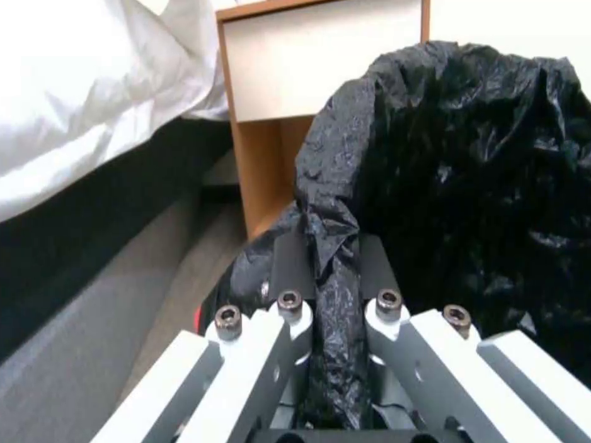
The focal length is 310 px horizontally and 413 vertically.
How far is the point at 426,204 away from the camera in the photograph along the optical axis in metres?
0.190

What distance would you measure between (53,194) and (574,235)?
466 millimetres

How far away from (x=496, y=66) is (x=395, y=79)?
0.225 ft

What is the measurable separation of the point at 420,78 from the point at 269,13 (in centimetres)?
49.4

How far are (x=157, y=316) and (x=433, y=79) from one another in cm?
66.5

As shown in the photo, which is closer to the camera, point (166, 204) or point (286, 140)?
point (166, 204)

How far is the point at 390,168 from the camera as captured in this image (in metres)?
0.158

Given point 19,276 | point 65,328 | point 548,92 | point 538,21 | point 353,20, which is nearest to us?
point 548,92

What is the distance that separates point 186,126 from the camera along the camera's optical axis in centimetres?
61.7

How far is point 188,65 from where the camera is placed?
512 mm

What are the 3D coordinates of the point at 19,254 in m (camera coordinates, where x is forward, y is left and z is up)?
(0.338, 0.306, -0.028)

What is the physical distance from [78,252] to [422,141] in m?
0.445

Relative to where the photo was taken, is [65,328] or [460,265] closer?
[460,265]

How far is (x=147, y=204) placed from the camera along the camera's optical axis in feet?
1.785

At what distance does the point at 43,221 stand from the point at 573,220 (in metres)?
0.493

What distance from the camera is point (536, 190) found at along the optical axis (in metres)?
0.186

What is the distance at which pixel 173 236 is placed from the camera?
2.557ft

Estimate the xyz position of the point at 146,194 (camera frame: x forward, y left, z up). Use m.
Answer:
(0.536, 0.260, 0.035)

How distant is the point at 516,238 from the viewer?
19.9cm

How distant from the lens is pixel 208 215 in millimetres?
1019

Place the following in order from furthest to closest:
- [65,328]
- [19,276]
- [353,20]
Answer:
[353,20] > [65,328] > [19,276]

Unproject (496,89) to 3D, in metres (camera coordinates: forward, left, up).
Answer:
(0.168, -0.110, 0.054)

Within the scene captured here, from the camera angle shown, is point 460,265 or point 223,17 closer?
point 460,265
